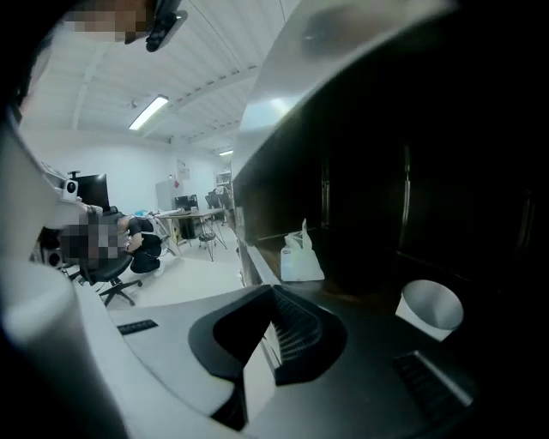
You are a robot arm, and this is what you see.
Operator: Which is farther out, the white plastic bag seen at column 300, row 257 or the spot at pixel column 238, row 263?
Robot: spot at pixel column 238, row 263
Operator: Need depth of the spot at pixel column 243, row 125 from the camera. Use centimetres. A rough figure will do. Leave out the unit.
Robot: 19
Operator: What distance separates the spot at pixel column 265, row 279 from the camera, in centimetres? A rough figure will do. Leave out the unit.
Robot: 27
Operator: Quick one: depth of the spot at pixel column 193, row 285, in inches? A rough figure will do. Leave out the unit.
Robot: 49
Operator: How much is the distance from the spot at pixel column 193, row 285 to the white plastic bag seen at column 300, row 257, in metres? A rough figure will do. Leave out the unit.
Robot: 1.54
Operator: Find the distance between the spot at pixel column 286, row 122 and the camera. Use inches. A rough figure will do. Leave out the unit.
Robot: 3
